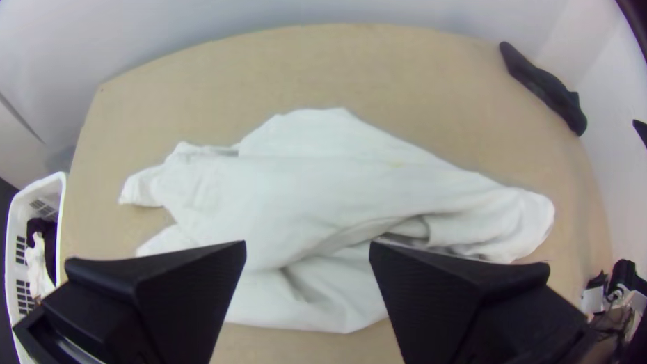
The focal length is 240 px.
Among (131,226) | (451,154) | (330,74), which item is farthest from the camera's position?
(330,74)

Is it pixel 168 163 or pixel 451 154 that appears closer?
pixel 168 163

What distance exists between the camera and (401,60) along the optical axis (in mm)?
354

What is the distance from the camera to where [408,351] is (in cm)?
7.1

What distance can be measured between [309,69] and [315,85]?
36mm

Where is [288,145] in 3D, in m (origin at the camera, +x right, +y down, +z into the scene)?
(-0.039, -0.041, 0.265)

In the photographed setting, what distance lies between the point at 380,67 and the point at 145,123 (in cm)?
37.4

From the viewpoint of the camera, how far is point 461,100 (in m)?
0.330

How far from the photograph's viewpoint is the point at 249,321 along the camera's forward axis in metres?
0.192

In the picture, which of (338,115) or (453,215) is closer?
(453,215)

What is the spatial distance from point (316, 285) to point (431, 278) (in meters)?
0.170

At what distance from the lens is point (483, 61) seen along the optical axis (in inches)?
15.46

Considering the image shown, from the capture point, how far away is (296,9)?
392 millimetres

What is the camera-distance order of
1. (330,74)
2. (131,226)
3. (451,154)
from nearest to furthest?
(131,226) → (451,154) → (330,74)

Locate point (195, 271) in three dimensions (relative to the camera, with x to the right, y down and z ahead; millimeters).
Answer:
(-39, 27, 62)

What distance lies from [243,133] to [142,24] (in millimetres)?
352

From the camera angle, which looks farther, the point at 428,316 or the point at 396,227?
the point at 396,227

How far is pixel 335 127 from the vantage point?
27.6 cm

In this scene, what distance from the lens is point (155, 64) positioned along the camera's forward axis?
336 millimetres

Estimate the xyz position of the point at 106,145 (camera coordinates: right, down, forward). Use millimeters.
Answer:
(-347, -61, 264)

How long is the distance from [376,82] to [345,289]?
0.279m

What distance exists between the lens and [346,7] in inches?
16.18

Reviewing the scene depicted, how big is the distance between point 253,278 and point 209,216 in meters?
0.079
